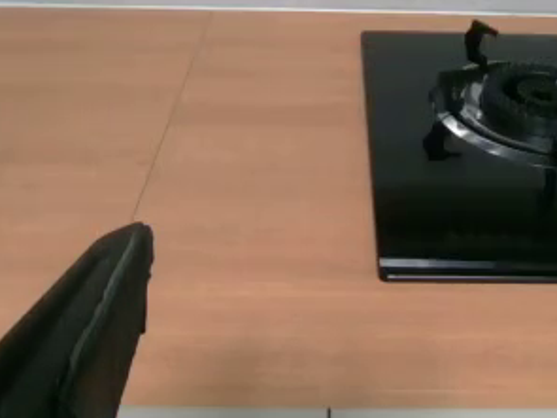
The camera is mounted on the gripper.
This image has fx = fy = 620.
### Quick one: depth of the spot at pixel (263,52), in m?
Roughly 0.706 metres.

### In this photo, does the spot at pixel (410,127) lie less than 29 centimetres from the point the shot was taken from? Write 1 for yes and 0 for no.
0

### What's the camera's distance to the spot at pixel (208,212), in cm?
Roughly 48.5 centimetres.

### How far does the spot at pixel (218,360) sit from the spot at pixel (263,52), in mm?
Roughly 426 millimetres.

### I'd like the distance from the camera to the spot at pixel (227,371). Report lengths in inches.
Roughly 14.4 inches.

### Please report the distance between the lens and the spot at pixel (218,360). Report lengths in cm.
Roughly 37.4 centimetres.

